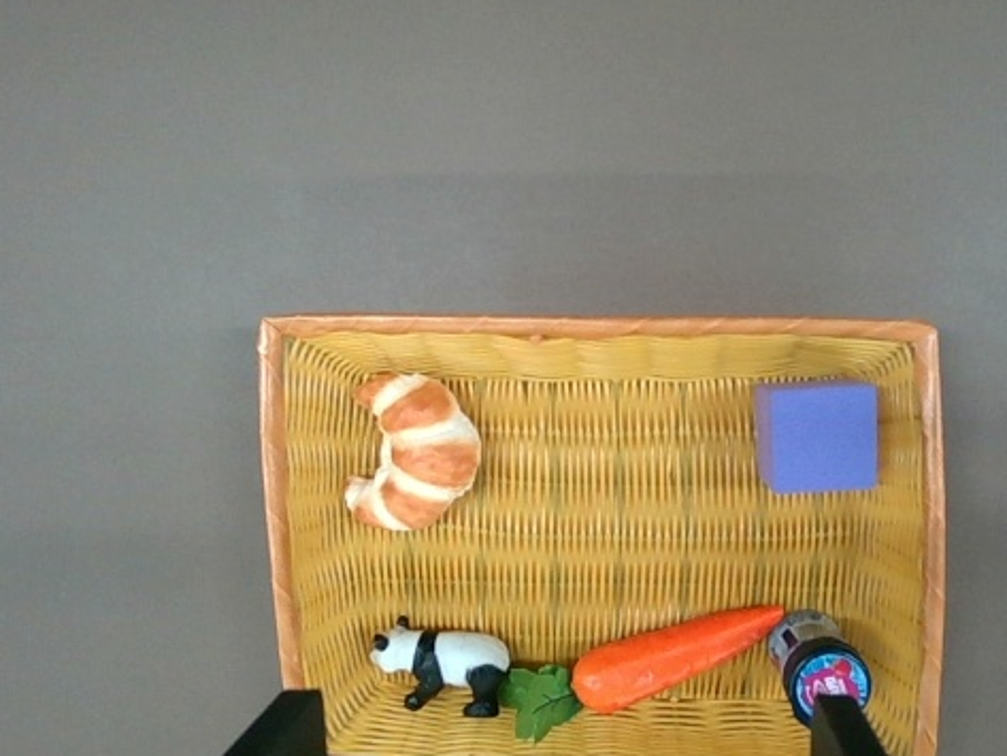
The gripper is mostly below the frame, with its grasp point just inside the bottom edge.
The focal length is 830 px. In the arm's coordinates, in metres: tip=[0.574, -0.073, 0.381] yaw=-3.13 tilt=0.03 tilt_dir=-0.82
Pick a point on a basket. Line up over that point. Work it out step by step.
Basket: at (620, 516)
Spot straight below the gripper: (616, 487)
Offset right in the picture ≈ 0.002 m
Offset up in the picture ≈ -0.019 m
Picture right, in the arm's axes = (cos(yaw), sin(yaw)) = (cos(-3.13), sin(-3.13)) = (-1.000, -0.012)
Picture up, in the arm's axes = (-sin(yaw), cos(yaw)) = (0.012, -1.000)
Move = offset right * picture right + offset up * picture up = 0.002 * (-1.000, -0.012) + (-0.019) * (0.012, -1.000) = (-0.002, 0.019) m
Goal = tip + move = (0.574, -0.073) + (-0.002, 0.019) = (0.572, -0.054) m
Distance to move = sqrt((-0.002)^2 + 0.019^2) = 0.019 m
Lined up before moving (within 0.02 m)? 0.019 < 0.02, so yes
